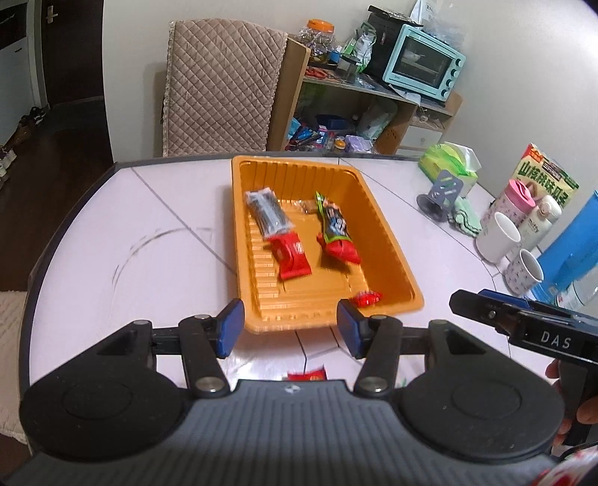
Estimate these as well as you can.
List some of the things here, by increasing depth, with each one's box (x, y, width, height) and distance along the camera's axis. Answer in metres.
orange plastic tray: [232, 156, 191, 177]; 0.333 m
red snack packet: [349, 291, 33, 16]; 0.340 m
red snack packet: [267, 232, 45, 48]; 0.359 m
red snack packet: [317, 233, 44, 32]; 0.368 m
clear plastic snack packet: [245, 187, 49, 52]; 0.395 m
white mug: [504, 249, 40, 47]; 0.413 m
clear plastic snack packet: [294, 199, 25, 15]; 0.449 m
white mug: [475, 212, 46, 52]; 0.450 m
pink bottle: [481, 179, 55, 49]; 0.484 m
green cloth: [449, 197, 33, 40]; 0.526 m
green tissue pack: [418, 142, 63, 55]; 0.590 m
beige quilted chair: [163, 19, 124, 138]; 0.877 m
light blue toaster oven: [383, 24, 83, 77]; 1.003 m

